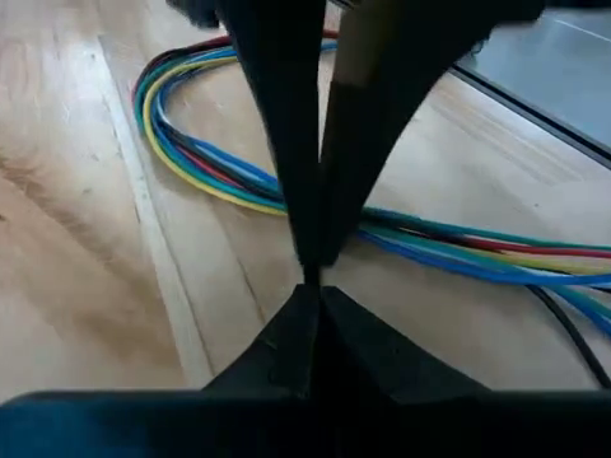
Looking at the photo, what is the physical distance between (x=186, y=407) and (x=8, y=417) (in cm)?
1.5

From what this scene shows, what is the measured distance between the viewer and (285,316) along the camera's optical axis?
0.278 ft

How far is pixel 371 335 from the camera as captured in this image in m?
0.076

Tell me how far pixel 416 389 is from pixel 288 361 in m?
0.019

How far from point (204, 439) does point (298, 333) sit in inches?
1.65

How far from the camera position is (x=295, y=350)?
2.70 inches

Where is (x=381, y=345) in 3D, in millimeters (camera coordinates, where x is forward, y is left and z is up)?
(72, -13, -20)

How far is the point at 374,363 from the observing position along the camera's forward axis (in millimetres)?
66

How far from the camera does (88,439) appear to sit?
0.034 metres

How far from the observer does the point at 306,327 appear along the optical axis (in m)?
0.080

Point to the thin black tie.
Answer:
(311, 275)

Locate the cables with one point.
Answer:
(481,248)

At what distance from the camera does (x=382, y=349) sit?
7.1 cm

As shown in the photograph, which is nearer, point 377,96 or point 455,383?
point 455,383

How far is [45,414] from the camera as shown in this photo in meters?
0.032

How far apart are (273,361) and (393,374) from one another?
0.018 metres

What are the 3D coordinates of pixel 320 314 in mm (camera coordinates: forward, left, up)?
(90, -3, -19)
